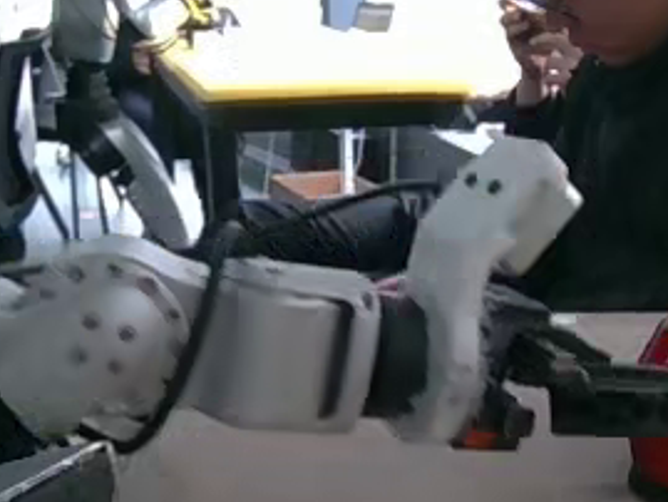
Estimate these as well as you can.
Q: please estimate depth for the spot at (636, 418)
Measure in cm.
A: Approximately 36.8 cm.
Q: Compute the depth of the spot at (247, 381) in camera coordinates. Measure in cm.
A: Approximately 33.2 cm.
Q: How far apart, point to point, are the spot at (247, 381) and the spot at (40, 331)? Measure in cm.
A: Approximately 6.8 cm.
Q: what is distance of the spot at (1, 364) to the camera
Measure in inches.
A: Approximately 12.5 in.
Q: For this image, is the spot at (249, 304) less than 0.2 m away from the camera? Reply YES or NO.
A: NO.
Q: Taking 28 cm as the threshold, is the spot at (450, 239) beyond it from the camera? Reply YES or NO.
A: YES.
